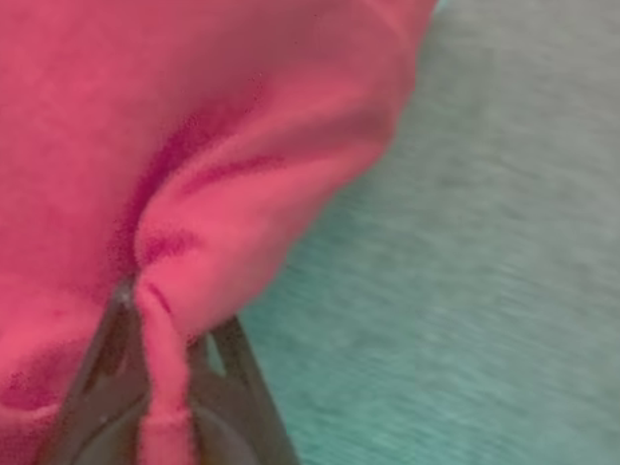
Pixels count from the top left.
Input: What is the distance between the camera and pixel [406, 241]? No need to be exact. Spell it out.
Output: Thirteen centimetres
Input: Give the depth of pixel [492, 66] relative to the camera. No need to be exact. Spell it out.
Output: Fifteen centimetres
Input: Is pixel [484, 8] or is pixel [612, 404] the farther one from the camera?
Output: Pixel [484, 8]
Input: What distance is pixel [506, 219] from the camera at? No need to be exact. Spell it out.
Output: Fourteen centimetres
Input: What depth does the camera see pixel [534, 228] at? No need to be exact. Spell it out.
Output: Fourteen centimetres
Input: Looking at this photo, what's the depth of pixel [481, 245]? No need to be exact. Spell it out.
Output: Fourteen centimetres
Input: Measure pixel [481, 245] to pixel [534, 228], straight line. No need to be exact. Spell it out.
Output: One centimetre
